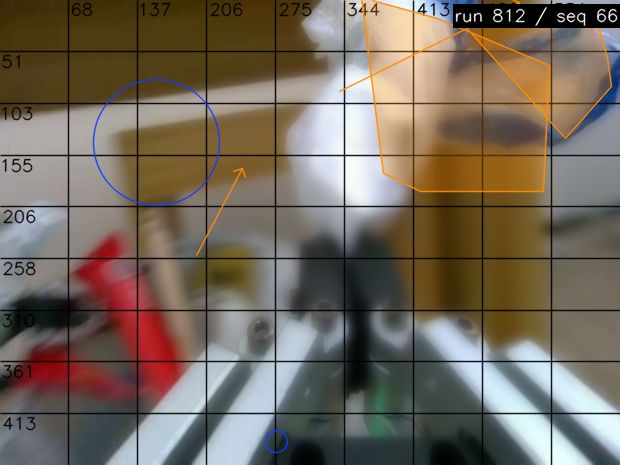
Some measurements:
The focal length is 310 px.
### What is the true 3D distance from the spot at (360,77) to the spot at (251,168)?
Somewhere around 43 cm.

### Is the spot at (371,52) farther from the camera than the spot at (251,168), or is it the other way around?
I think the spot at (251,168).

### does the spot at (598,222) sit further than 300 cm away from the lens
No

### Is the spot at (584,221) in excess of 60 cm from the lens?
Yes

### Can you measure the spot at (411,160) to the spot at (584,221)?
170 cm or so.

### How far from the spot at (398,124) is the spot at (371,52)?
Best guess: 3 cm.

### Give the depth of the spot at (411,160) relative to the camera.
Roughly 13 cm from the viewpoint.

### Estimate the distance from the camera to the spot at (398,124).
13 cm, roughly.

